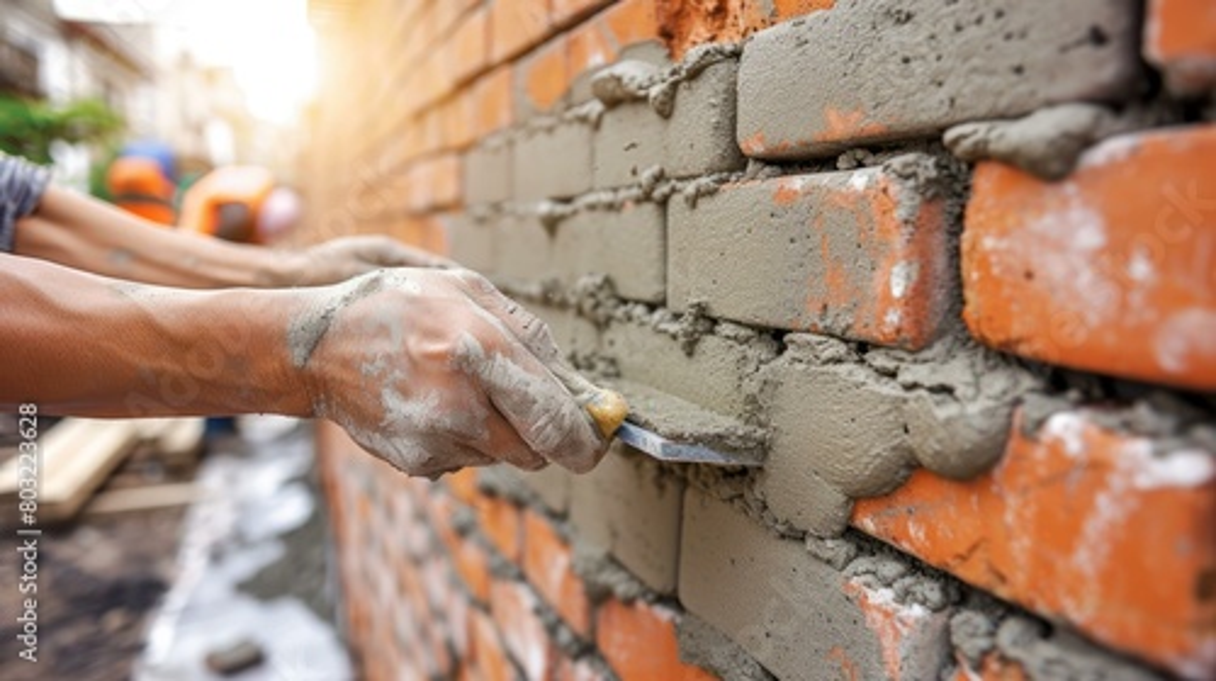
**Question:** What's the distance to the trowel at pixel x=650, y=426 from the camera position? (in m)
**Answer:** It's about 0.499 meters away.

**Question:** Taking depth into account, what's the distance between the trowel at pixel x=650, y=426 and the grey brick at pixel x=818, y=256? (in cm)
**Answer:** It comes to 12.4 centimeters.

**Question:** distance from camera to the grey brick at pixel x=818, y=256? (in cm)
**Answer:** About 46.2 centimeters.

